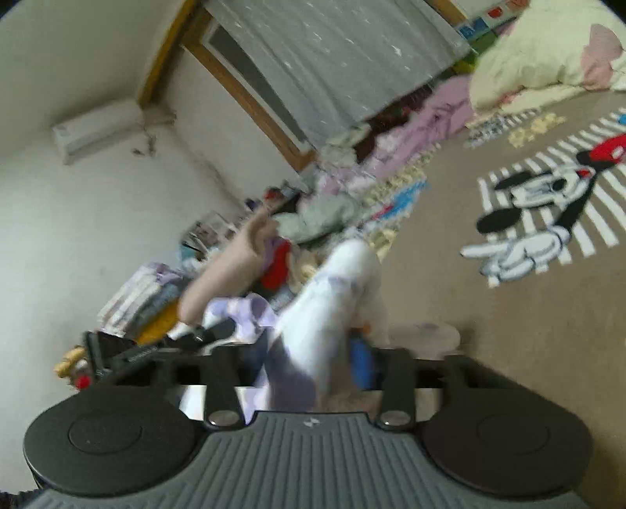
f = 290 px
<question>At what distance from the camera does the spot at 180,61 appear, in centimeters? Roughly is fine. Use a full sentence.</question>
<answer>The estimated depth of the spot at 180,61 from the camera is 187 cm.</answer>
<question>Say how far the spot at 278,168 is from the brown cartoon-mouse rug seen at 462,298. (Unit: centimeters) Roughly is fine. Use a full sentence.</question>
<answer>The 3D distance between the spot at 278,168 and the brown cartoon-mouse rug seen at 462,298 comes to 204 cm.</answer>
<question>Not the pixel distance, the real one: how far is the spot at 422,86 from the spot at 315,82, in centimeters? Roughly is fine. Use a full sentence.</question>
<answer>A string stretched from the spot at 422,86 to the spot at 315,82 would measure 62 cm.</answer>
